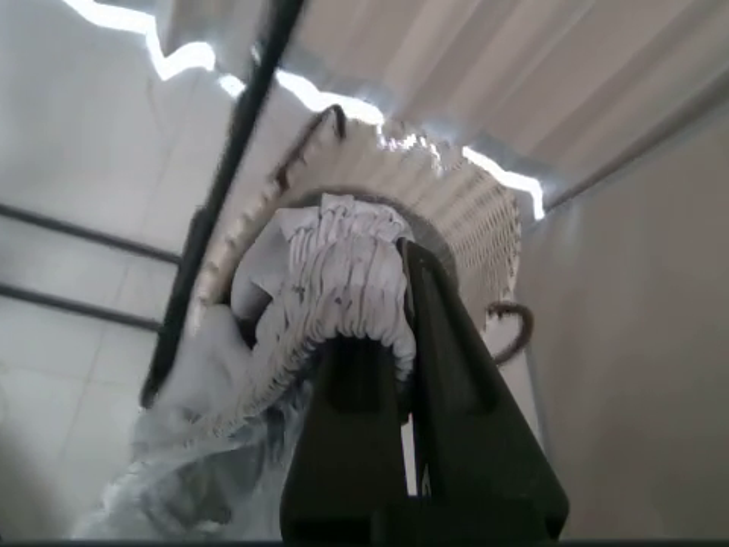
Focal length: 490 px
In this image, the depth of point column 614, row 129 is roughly 1.4m.
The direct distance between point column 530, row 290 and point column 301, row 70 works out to 0.8m.
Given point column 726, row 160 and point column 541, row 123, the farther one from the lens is point column 541, row 123.
